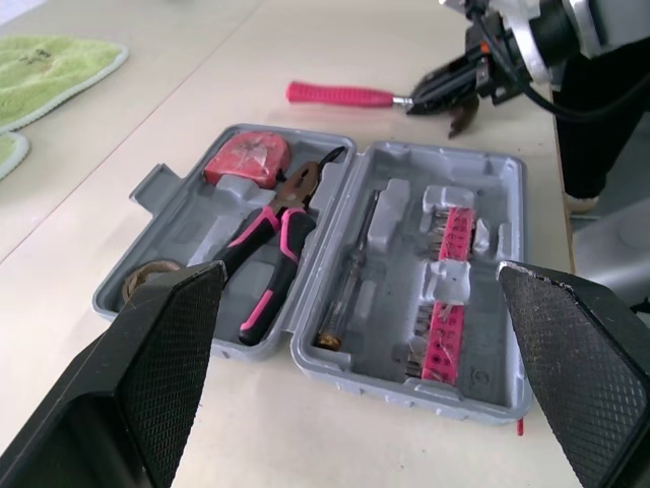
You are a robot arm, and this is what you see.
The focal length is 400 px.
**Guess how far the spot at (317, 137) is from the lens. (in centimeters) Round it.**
Around 33 centimeters.

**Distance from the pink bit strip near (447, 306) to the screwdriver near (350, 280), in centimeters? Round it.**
About 6 centimeters, straight-line.

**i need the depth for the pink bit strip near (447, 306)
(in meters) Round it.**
About 0.22 meters.

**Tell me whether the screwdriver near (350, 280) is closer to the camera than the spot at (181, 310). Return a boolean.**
False

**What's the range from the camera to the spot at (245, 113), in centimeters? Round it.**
Maybe 40 centimeters.

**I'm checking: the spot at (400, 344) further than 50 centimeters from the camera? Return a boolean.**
False

